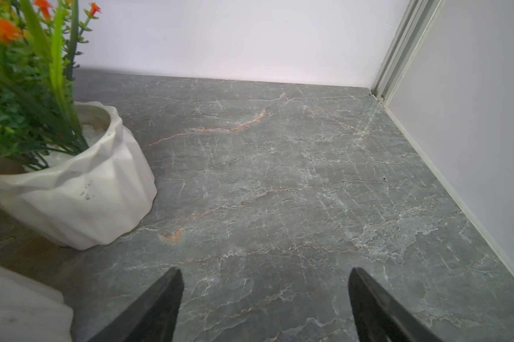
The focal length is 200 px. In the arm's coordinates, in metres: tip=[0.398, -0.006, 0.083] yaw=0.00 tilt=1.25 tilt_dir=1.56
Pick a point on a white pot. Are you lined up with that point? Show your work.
White pot: at (83, 201)
Going straight down, the gripper lands at: (260, 314)
Offset right in the image ≈ -0.125 m
Offset up in the image ≈ 0.047 m
Image right, in the arm's axes = (cos(yaw), sin(yaw)) = (cos(0.00), sin(0.00)) = (1.000, 0.000)
Image up, in the arm's axes = (-sin(yaw), cos(yaw)) = (0.000, 1.000)
Move = offset right × image right + offset up × image up = -0.125 × (1.000, 0.000) + 0.047 × (0.000, 1.000) = (-0.125, 0.047) m
New position = tip + move = (0.398, -0.006) + (-0.125, 0.047) = (0.273, 0.041) m
Distance to move = √((-0.125)² + 0.047²) = 0.134 m
Lined up (within 0.02 m)? 0.134 ≥ 0.02, so no
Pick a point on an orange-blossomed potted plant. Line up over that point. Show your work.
Orange-blossomed potted plant: at (69, 178)
Going straight down, the gripper lands at: (260, 314)
Offset right in the image ≈ -0.126 m
Offset up in the image ≈ 0.051 m
Image right, in the arm's axes = (cos(yaw), sin(yaw)) = (cos(0.00), sin(0.00)) = (1.000, 0.000)
Image up, in the arm's axes = (-sin(yaw), cos(yaw)) = (0.000, 1.000)
Move = offset right × image right + offset up × image up = -0.126 × (1.000, 0.000) + 0.051 × (0.000, 1.000) = (-0.126, 0.051) m
New position = tip + move = (0.398, -0.006) + (-0.126, 0.051) = (0.272, 0.045) m
Distance to move = √((-0.126)² + 0.051²) = 0.136 m
Lined up before the move (within 0.02 m)? 0.136 ≥ 0.02, so no
